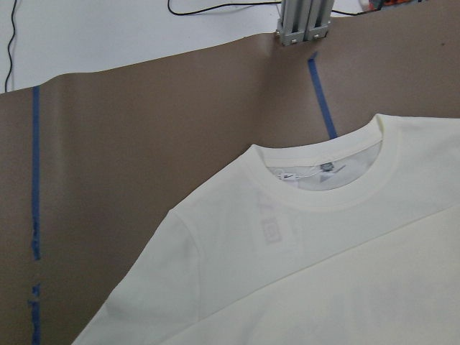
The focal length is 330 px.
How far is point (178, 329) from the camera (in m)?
0.371
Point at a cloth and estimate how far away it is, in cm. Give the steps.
Location: (261, 222)
Opposite edges: (233, 161), (287, 275)
Size in pixels = sqrt((287 - 233)^2 + (275 - 161)^2) = 126 px
Real size: about 15.4 cm
Depth = focal length * real size / size in pixels = 330 * 15.4 / 126 = 40.3 cm
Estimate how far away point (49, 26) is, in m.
0.665
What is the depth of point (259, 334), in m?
0.362
